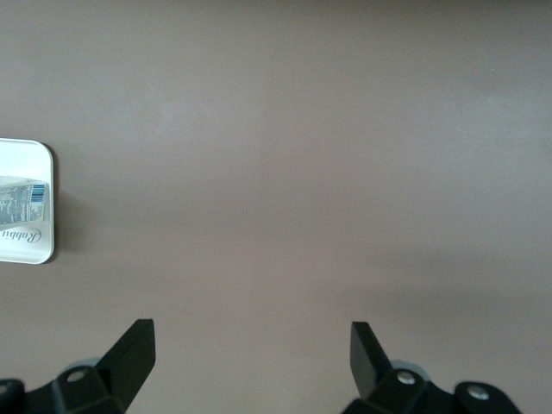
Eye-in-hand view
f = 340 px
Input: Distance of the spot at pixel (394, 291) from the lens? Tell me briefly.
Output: Maybe 57.5 centimeters.
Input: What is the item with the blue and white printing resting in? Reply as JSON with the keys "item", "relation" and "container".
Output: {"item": "item with blue and white printing", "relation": "in", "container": "white tray"}
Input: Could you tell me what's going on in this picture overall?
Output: The view looks onto a mostly bare, greyish-beige surface with a soft sheen. At the left edge, part of a white tray with rounded corners is visible, holding something with blue and white printing. Two black gripper fingers reach in from the bottom, with nothing between them.
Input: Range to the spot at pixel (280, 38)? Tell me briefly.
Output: About 53.4 centimeters from the camera.
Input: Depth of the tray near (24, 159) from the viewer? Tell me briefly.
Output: Depth: 57.8 centimeters.
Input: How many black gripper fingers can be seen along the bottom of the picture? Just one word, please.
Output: Two
